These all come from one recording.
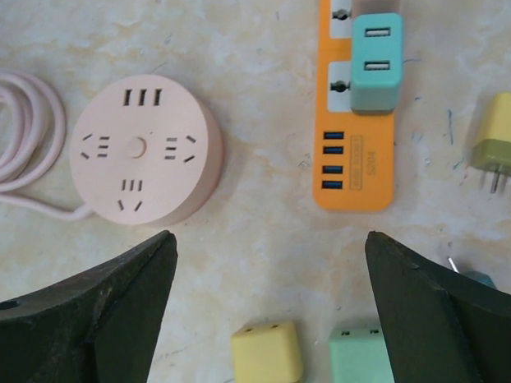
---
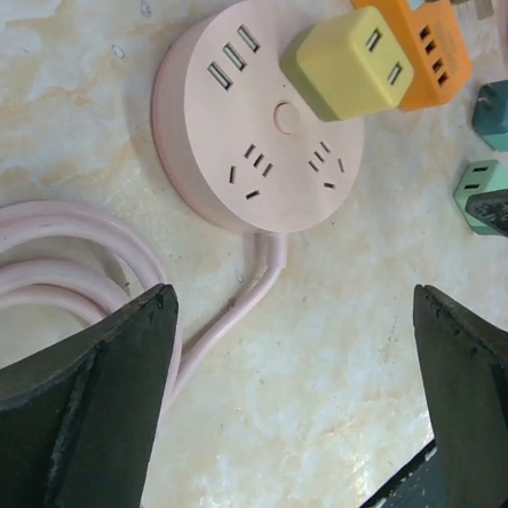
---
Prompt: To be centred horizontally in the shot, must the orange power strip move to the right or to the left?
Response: left

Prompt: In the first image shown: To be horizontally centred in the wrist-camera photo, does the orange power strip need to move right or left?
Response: left

